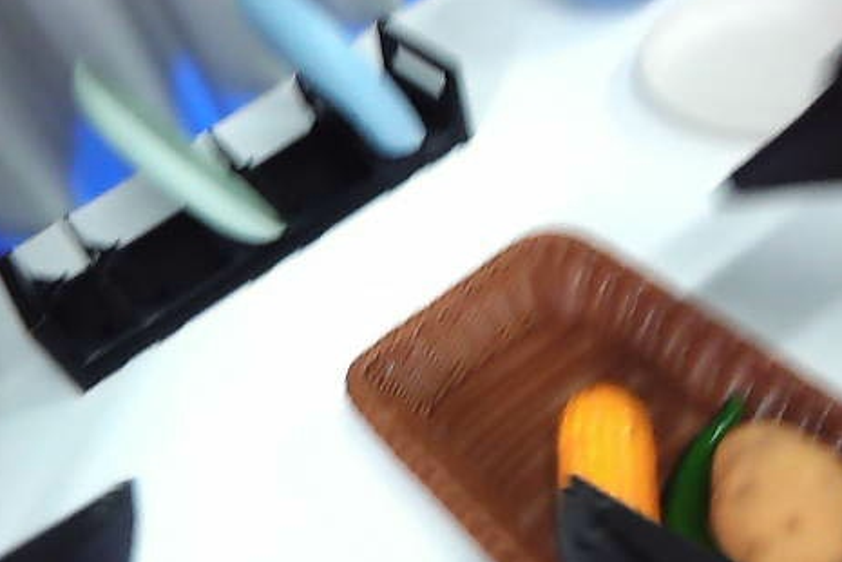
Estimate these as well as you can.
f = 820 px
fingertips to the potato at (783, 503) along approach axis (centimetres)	23.4
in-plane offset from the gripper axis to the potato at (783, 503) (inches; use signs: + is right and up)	+8.3, -5.6
